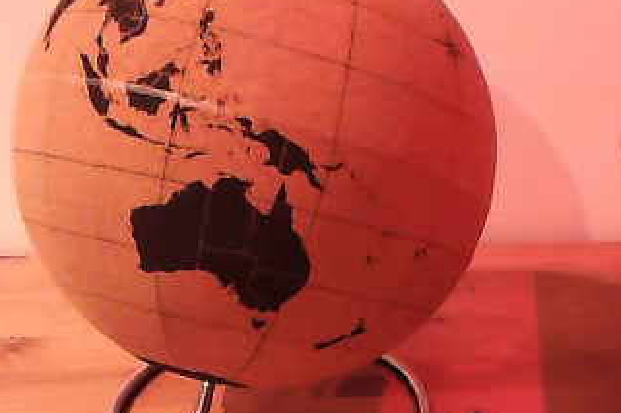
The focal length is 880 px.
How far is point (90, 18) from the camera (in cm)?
38.0
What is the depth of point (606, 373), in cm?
64.3
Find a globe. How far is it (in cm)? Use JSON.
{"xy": [255, 123], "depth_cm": 36.8}
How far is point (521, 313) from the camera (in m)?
0.72
